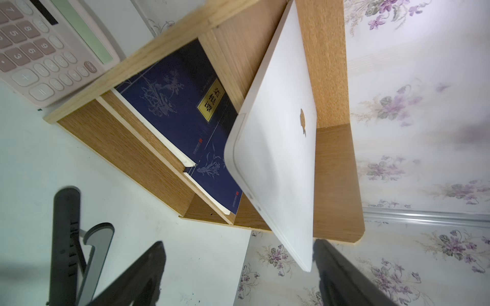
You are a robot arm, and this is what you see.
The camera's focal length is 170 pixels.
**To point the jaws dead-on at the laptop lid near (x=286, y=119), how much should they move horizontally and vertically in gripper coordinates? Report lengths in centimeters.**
It's 4 centimeters right and 4 centimeters up in the gripper's frame.

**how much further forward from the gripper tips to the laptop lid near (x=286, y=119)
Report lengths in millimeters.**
Looks like 104 millimeters.

